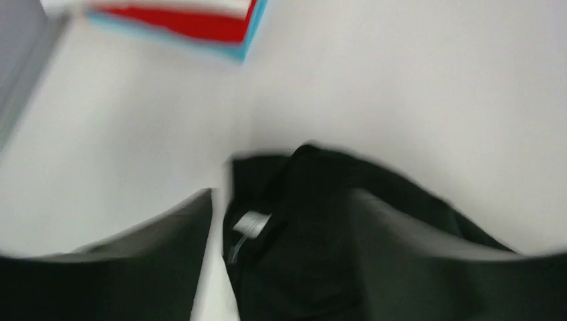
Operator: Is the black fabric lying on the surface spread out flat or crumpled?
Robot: Crumpled
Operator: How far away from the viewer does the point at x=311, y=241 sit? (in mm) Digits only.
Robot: 262
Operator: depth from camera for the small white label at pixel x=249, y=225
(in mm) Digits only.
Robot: 263
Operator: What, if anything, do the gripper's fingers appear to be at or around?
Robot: The black fabric
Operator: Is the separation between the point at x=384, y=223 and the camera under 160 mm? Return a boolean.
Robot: true
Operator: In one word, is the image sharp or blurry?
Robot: Blurry
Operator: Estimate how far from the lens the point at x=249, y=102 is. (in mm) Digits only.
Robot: 336
